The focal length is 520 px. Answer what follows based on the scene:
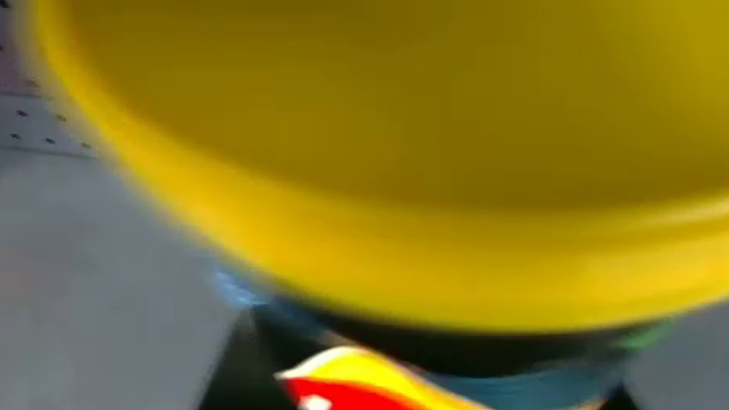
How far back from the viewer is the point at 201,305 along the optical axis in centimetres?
25.0

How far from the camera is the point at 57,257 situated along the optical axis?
27.1 cm

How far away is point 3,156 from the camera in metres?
0.32

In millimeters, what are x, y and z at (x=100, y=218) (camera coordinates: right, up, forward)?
(-145, -8, 283)

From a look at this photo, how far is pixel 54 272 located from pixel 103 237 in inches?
1.14

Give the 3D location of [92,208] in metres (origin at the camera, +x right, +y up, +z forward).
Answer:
(-0.152, -0.002, 0.287)

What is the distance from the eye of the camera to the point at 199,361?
234mm

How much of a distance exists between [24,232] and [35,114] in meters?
0.07

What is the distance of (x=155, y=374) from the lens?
233 millimetres

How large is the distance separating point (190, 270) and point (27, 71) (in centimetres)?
13.2

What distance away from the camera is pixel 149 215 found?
282 millimetres

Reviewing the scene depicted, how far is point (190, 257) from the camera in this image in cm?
26.6

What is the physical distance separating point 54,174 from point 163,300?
0.12 meters

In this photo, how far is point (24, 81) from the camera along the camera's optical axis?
10.50 inches

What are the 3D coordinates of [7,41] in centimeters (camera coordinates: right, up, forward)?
(-17.2, 7.9, 24.6)

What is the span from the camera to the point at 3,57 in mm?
254

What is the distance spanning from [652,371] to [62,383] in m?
0.26
